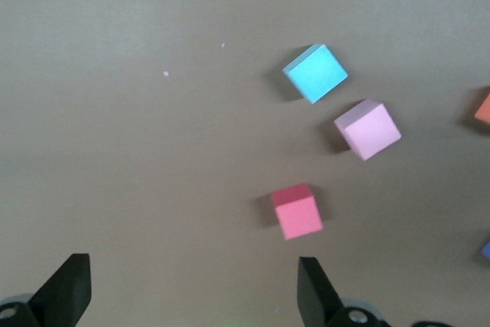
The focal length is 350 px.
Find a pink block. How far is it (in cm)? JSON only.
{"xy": [296, 207], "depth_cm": 54.8}
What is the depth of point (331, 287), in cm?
12.4
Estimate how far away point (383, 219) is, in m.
0.61
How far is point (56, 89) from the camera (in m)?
0.57
